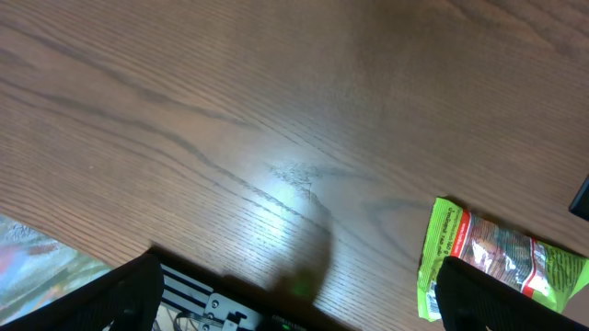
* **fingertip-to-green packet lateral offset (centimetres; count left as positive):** -24.3
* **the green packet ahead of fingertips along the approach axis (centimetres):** 14.5
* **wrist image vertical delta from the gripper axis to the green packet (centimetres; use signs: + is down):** +14.8
